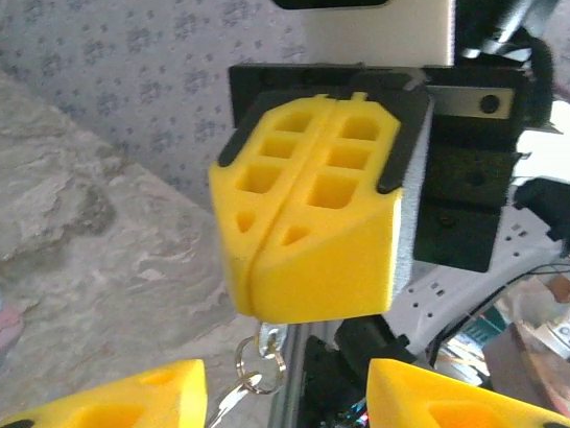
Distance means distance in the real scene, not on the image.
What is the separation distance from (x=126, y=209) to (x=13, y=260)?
196mm

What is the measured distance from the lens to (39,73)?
29.08 inches

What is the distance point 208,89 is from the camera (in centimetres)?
71.5

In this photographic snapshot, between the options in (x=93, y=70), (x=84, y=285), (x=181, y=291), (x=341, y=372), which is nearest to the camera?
(x=84, y=285)

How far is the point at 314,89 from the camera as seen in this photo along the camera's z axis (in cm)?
13.0

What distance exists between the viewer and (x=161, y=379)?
7.8 centimetres

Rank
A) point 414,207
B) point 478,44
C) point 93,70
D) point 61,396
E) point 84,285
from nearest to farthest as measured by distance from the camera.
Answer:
1. point 414,207
2. point 478,44
3. point 61,396
4. point 84,285
5. point 93,70

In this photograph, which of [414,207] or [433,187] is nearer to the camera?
[414,207]

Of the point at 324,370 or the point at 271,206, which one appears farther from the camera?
the point at 324,370

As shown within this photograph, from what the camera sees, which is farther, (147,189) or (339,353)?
(147,189)

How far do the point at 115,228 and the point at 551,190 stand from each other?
51.9 cm

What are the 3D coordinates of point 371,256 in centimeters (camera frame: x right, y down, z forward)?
(2.0, 1.0, 9.3)

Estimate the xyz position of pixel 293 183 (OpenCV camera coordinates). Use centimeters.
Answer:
(0.2, -0.7, 9.9)

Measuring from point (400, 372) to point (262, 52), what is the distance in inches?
26.59

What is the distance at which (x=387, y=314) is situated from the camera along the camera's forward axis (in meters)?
0.450

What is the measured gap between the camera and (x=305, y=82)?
14.3cm

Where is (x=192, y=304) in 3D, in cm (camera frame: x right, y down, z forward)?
(-11.9, 11.6, 52.1)

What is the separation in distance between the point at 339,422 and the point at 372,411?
1.478 feet

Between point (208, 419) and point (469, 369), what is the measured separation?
0.696 meters

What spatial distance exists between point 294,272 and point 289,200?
1.7 centimetres

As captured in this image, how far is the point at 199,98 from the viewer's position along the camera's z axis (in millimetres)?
722

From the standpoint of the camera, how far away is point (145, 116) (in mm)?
746

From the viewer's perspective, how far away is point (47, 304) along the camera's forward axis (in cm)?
39.5
